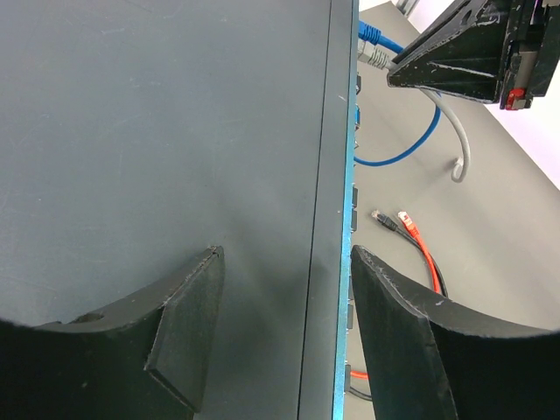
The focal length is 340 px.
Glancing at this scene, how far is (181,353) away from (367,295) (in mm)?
62

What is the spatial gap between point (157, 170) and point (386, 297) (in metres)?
0.12

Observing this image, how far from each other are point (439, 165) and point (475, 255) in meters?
0.16

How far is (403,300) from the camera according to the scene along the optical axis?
0.09 meters

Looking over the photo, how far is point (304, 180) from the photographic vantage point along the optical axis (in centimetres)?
17.8

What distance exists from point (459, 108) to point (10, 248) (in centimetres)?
72.8

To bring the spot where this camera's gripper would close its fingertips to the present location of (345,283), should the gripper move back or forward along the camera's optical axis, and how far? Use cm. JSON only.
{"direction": "forward", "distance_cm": 2.0}

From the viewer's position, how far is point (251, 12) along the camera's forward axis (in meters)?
0.21

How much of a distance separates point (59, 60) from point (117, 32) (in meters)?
0.03

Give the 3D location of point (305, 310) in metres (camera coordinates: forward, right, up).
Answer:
(0.161, 0.010, -0.047)

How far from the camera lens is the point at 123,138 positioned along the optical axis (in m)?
0.16

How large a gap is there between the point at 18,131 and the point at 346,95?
0.17m

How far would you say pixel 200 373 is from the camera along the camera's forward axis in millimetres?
113

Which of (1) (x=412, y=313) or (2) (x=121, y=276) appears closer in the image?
(1) (x=412, y=313)

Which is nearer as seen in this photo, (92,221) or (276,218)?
(92,221)

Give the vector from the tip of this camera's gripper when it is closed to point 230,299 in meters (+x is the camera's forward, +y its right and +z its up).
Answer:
(0.002, -0.025, -0.020)

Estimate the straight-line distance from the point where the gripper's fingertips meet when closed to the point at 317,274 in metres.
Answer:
0.03

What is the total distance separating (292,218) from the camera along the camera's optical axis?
17.1cm

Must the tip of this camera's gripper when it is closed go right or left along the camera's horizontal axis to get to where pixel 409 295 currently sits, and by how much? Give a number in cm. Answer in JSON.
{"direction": "right", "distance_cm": 3.2}

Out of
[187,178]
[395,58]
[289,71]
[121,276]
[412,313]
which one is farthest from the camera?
[395,58]

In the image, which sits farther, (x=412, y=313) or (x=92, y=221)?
(x=92, y=221)

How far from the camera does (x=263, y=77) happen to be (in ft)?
0.63

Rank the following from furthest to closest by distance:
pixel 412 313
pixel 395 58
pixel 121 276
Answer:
pixel 395 58 > pixel 121 276 > pixel 412 313

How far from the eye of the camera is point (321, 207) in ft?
0.58

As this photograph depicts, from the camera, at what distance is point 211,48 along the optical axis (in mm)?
192

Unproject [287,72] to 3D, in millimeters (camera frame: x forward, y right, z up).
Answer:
(198, 2, 81)

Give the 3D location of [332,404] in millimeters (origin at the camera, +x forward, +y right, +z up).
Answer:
(151, 22, -86)
